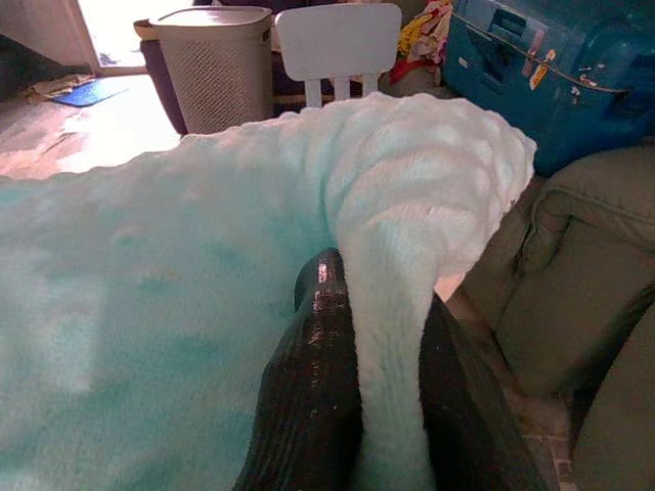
What is the direct line distance between the surface at (x=577, y=400) and the surface at (x=225, y=283)?
A: 41.0 in
B: 129.6 in
C: 88.3 in
D: 60.2 in
-> A
What's the difference between how far the surface at (x=577, y=400) is and how far the surface at (x=123, y=386) is from the camera?
A: 48.3 in
B: 14.8 in
C: 21.9 in
D: 32.5 in
-> D
Between the surface at (x=367, y=206) and the surface at (x=135, y=460), what's the distance?
A: 2.5 in
B: 4.7 in
-> A
